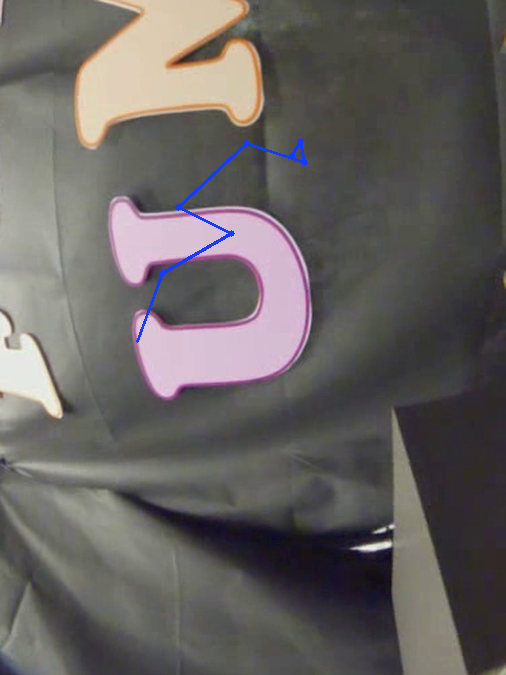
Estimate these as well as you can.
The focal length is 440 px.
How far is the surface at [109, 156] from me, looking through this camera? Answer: 52.8 centimeters
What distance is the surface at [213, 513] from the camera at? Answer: 77.3 centimeters
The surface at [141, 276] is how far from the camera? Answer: 59.0 centimeters
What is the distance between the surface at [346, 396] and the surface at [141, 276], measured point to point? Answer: 37.9 centimeters
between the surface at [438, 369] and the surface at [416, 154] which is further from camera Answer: The surface at [438, 369]
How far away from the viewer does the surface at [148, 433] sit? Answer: 75.1 centimeters
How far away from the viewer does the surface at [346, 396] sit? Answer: 67.2 centimeters
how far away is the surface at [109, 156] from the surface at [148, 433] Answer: 45.5 centimeters
